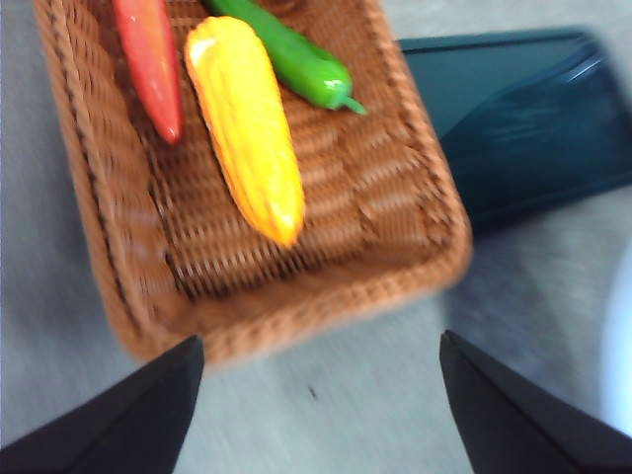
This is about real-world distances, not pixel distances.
The spot at pixel [568, 76] and the spot at pixel [217, 161] sit about 344 millimetres from each other.
The spot at pixel [291, 345] sits 281 millimetres from the camera.
Between the spot at pixel [68, 78] and the spot at pixel [317, 36], the lens is nearest to the spot at pixel [68, 78].
Relative to the camera, the spot at pixel [378, 391] sits at a depth of 289 millimetres.
For the spot at pixel [217, 161] versus the spot at pixel [568, 76], the deeper object is the spot at pixel [568, 76].
The spot at pixel [413, 32] sits 382 millimetres from the camera.
